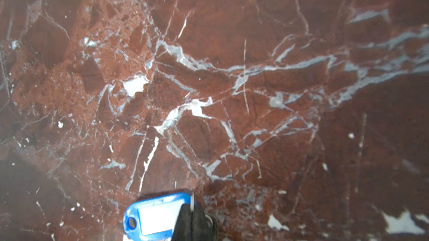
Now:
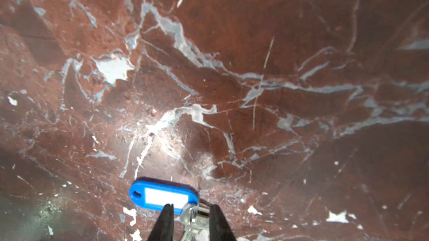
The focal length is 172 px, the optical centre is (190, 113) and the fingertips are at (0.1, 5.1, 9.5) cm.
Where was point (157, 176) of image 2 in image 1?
[161, 184]
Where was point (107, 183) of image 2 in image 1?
[112, 200]
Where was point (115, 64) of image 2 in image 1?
[136, 81]
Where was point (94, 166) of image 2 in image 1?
[104, 179]
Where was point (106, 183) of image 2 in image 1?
[111, 200]
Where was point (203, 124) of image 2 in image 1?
[202, 116]
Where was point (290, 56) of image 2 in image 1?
[262, 48]
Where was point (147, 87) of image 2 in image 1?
[157, 93]
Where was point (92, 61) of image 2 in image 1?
[121, 83]
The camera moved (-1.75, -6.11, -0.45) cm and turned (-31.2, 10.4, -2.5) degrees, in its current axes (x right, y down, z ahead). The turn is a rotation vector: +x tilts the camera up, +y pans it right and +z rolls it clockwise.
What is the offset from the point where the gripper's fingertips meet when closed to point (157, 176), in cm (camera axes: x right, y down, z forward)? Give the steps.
In image 1: (161, 184)
Lens distortion: small
Without the rotation = (161, 184) rotated by (31.2, -10.4, 2.5) degrees = (129, 85)
Parallax in y = 85 − 176 = -91 px
Pixels from centre = 85 − 113 = -28 px
Depth = (focal length × move down − pixels from centre × move ahead) / parallax = (172 × (-6.11) − (-28) × (-0.45)) / (-91) = (-1050.92 − 12.6) / (-91) = -1063.52 / (-91) = 11.7 cm
Right of the camera ≈ -2.2 cm
Down from the camera ≈ 4.0 cm
Offset = (right, down, depth) − fingertips = (-2.2, 4.0, 11.7) − (0.1, 5.1, 9.5) = (-2.3, -1.1, 2.2) cm
Between the fingers? no
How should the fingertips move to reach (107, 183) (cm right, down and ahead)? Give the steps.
In image 1: (112, 200)
Lens distortion: small
Without the rotation = (112, 200) rotated by (31.2, -10.4, 2.5) degrees = (80, 99)
Parallax in y = 99 − 183 = -84 px
Pixels from centre = 99 − 113 = -14 px
Depth = (focal length × move down − pixels from centre × move ahead) / parallax = (172 × (-6.11) − (-14) × (-0.45)) / (-84) = (-1050.92 − 6.3) / (-84) = -1057.22 / (-84) = 12.6 cm
Right of the camera ≈ -6.1 cm
Down from the camera ≈ 4.8 cm
Offset = (right, down, depth) − fingertips = (-6.1, 4.8, 12.6) − (0.1, 5.1, 9.5) = (-6.2, -0.3, 3.1) cm
Between the fingers? no
